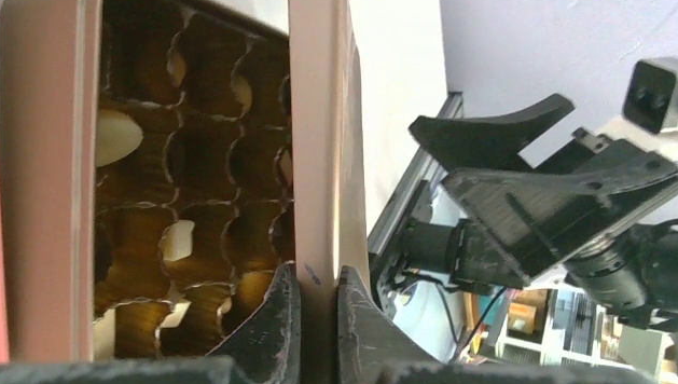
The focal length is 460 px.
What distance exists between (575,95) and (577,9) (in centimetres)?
13.1

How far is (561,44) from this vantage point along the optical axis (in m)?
0.68

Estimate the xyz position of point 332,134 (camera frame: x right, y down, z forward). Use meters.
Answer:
(-0.002, -0.013, 0.110)

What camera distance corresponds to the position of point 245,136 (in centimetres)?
25.9

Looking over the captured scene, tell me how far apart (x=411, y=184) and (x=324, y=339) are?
54.2cm

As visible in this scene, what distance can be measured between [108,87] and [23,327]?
0.10 metres

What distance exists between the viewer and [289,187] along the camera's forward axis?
0.958 ft

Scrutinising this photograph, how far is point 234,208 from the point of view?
24.2 cm

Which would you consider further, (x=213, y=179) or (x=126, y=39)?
(x=213, y=179)

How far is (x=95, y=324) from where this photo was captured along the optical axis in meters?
0.20

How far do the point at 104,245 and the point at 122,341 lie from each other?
0.05 m

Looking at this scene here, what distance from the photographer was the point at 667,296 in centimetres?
31.0

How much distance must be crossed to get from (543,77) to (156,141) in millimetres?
662

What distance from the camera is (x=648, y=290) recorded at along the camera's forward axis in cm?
32.4

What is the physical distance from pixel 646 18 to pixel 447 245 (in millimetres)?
396

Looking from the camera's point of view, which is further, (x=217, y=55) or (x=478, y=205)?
(x=478, y=205)

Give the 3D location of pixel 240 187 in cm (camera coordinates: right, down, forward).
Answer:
(-5.6, -0.3, 26.3)

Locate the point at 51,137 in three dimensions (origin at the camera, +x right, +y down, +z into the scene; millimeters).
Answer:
(-104, -20, 165)

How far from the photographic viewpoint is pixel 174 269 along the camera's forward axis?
22.5 centimetres

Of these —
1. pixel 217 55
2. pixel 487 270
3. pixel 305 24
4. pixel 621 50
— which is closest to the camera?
pixel 305 24

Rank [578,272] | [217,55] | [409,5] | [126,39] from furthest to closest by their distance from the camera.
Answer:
1. [409,5]
2. [578,272]
3. [217,55]
4. [126,39]

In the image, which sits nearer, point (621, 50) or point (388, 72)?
point (388, 72)

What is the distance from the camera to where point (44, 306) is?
0.17 m
